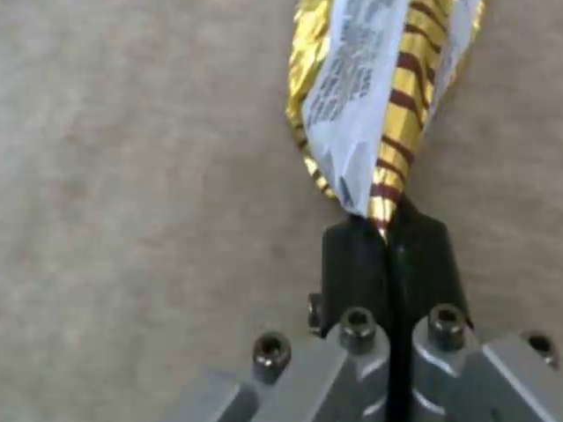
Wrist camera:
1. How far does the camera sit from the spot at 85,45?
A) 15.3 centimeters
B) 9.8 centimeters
A) 15.3 centimeters
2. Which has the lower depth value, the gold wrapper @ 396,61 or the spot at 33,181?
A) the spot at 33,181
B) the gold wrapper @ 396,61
B) the gold wrapper @ 396,61
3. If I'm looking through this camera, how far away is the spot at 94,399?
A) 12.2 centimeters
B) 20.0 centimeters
A) 12.2 centimeters
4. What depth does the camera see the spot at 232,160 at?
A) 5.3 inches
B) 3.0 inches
A) 5.3 inches
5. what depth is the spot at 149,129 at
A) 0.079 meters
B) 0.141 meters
B) 0.141 meters
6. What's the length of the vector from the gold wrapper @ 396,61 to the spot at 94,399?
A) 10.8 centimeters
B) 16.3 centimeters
A) 10.8 centimeters
